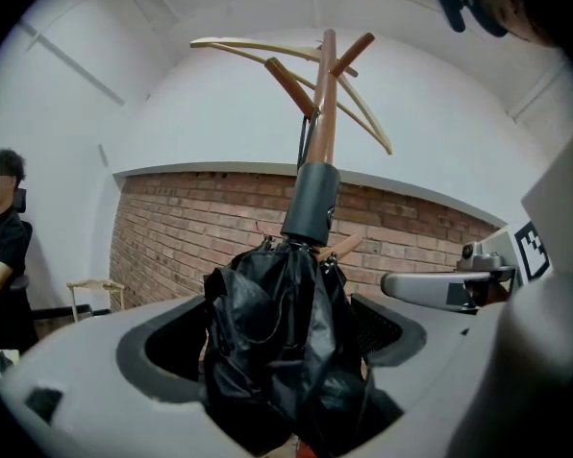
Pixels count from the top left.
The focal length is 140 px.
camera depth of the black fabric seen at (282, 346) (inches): 3.1
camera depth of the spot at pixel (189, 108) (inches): 24.8
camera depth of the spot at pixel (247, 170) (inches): 22.8
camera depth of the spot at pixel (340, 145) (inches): 18.0
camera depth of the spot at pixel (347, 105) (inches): 18.8
